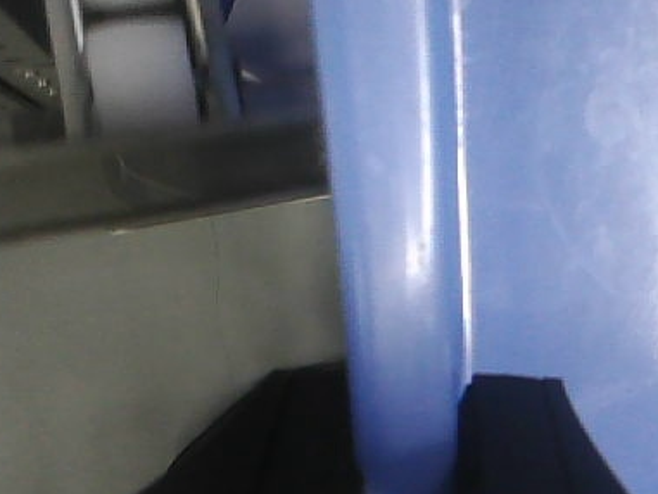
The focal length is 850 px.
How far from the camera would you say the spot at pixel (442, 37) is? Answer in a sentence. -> The z-distance from the camera to the spot at pixel (442, 37) is 13.8 cm.
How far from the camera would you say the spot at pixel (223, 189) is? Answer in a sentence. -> The z-distance from the camera to the spot at pixel (223, 189) is 22.6 cm.
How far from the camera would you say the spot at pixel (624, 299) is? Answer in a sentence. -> The z-distance from the camera to the spot at pixel (624, 299) is 15.6 cm.
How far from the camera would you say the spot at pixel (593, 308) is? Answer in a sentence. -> The z-distance from the camera to the spot at pixel (593, 308) is 15.6 cm.
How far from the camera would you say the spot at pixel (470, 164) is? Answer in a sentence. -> The z-distance from the camera to the spot at pixel (470, 164) is 14.8 cm.
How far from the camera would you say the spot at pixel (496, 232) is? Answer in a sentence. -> The z-distance from the camera to the spot at pixel (496, 232) is 15.2 cm.
